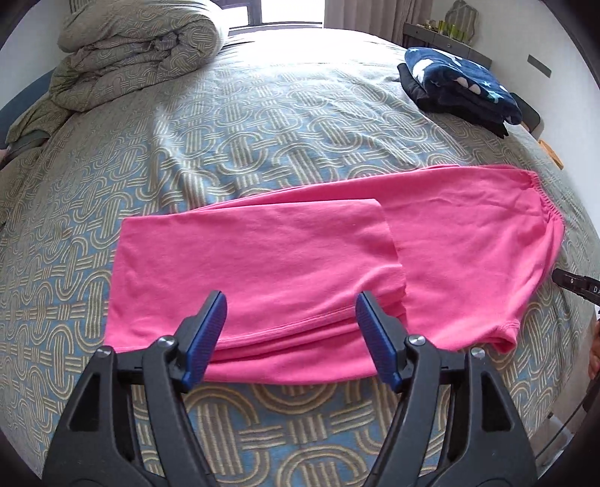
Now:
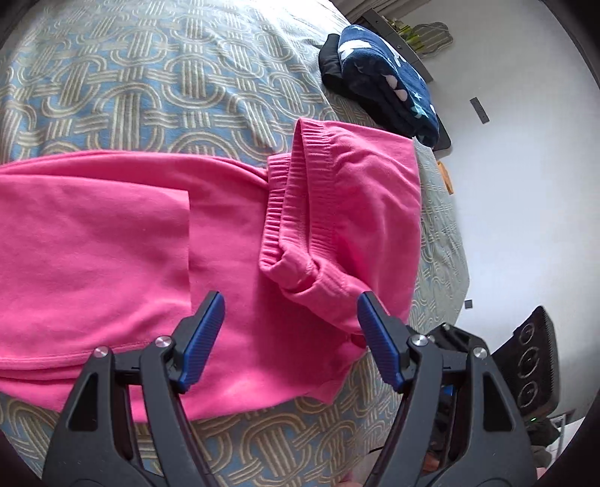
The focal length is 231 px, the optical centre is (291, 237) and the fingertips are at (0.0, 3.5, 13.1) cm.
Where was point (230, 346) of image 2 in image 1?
[429, 302]
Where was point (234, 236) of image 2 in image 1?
[413, 224]
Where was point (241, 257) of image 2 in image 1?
[422, 237]
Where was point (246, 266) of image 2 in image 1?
[429, 242]
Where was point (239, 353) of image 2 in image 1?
[437, 307]
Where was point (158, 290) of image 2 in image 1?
[375, 261]
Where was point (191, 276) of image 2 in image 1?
[394, 253]
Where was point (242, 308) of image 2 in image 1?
[433, 271]
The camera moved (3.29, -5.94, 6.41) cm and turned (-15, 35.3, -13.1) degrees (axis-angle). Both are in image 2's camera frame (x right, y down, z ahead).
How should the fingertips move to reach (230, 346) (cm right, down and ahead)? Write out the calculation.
In image 1: (429, 302)
Lens distortion: large, but it has little effect on this depth
With the camera's turn undone = (429, 302) rotated by (15, -35.3, 13.1) degrees = (263, 244)
Parallax in y = 244 − 346 = -102 px
Pixels from centre = 244 − 237 = 7 px
Depth = (focal length × move down − pixels from centre × move ahead) / parallax = (231 × (-5.94) − 7 × 6.41) / (-102) = (-1372.14 − 44.87) / (-102) = -1417.01 / (-102) = 13.9 cm
Right of the camera ≈ -4.1 cm
Down from the camera ≈ 7.4 cm
Offset = (right, down, depth) − fingertips = (-4.1, 7.4, 13.9) − (0.0, 3.5, 13.1) = (-4.1, 3.9, 0.8) cm
Between the fingers? no
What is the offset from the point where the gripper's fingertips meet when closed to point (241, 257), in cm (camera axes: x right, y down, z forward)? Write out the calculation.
In image 1: (422, 237)
Lens distortion: too large to triangulate
Depth by eye ≈ 17.0 cm
Right of the camera = (x − centre x) × depth / focal length = (241 − 291) × 17.0 / 231 = -3.7 cm
Down from the camera = (y − centre y) × depth / focal length = (257 − 237) × 17.0 / 231 = 1.5 cm
Offset = (right, down, depth) − fingertips = (-3.7, 1.5, 17.0) − (0.0, 3.5, 13.1) = (-3.7, -2.0, 3.9) cm
Between the fingers? no
